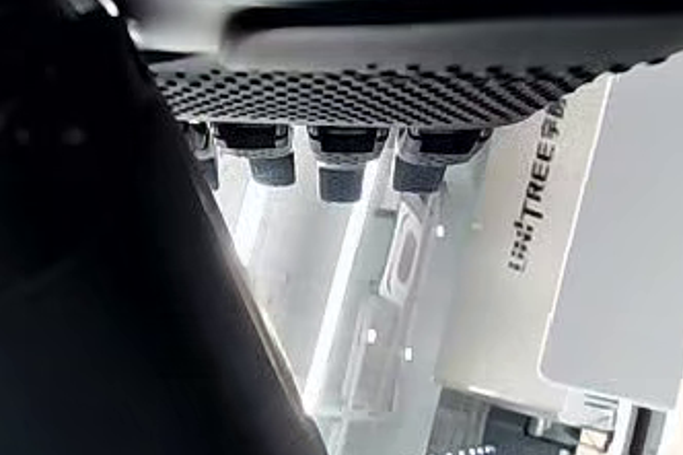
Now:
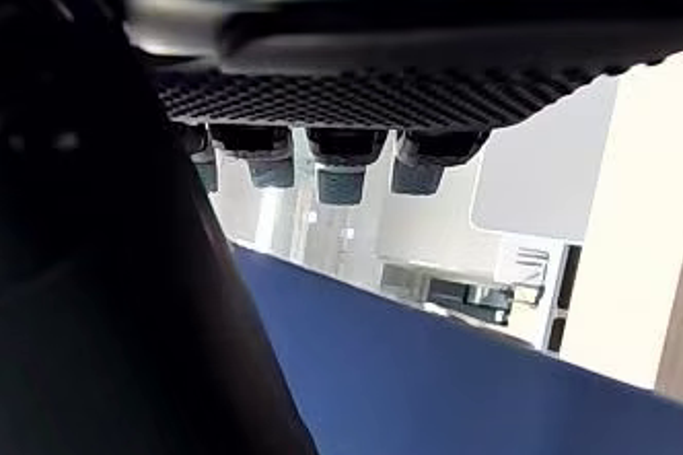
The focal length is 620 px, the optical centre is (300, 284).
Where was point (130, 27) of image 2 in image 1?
on the gripper
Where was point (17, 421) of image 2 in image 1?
on the gripper
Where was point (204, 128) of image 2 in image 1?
on the gripper
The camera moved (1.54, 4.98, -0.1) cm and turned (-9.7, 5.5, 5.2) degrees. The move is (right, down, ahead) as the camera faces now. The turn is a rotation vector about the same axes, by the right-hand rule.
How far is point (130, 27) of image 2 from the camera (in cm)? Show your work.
Match in image 1: it moves with the camera, so can't triangulate
Estimated depth ≈ 5.3 cm
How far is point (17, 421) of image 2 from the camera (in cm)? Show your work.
Match in image 1: it moves with the camera, so can't triangulate
Estimated depth ≈ 4.7 cm
